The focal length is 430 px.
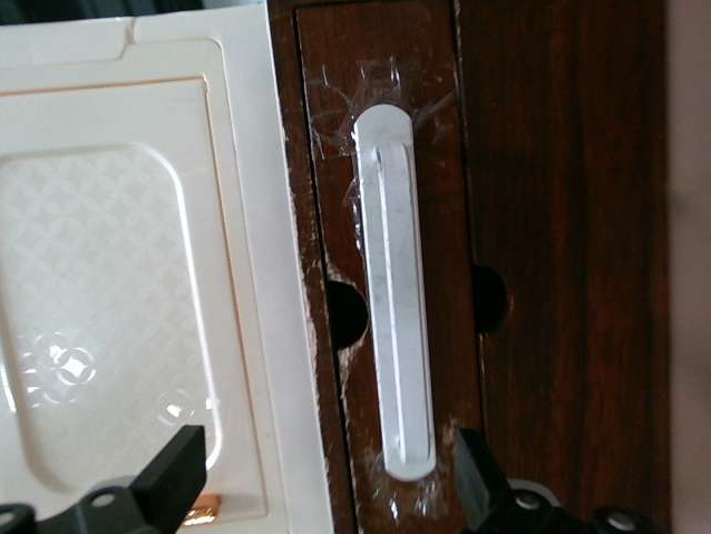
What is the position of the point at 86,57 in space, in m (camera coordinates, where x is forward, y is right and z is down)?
(0.232, -0.144, -0.112)

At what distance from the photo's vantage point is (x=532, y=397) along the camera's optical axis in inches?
10.00

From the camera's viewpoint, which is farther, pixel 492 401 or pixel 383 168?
pixel 492 401

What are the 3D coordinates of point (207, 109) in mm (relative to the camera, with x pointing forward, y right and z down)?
(239, -81, -87)

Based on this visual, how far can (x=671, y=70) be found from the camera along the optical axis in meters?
0.23

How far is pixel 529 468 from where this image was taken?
10.27 inches

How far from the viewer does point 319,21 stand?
22.2 cm

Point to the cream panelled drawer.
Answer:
[123,268]

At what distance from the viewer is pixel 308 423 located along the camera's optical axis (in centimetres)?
26.5

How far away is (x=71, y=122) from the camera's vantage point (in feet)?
0.78

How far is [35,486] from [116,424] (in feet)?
0.21

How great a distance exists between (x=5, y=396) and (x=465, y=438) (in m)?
0.27

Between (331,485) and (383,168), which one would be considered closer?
(383,168)

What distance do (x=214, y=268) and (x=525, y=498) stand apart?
20.1cm

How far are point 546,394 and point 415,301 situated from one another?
10.4 cm

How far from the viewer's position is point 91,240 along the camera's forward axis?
0.25 meters

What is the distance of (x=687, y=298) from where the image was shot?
0.24 metres
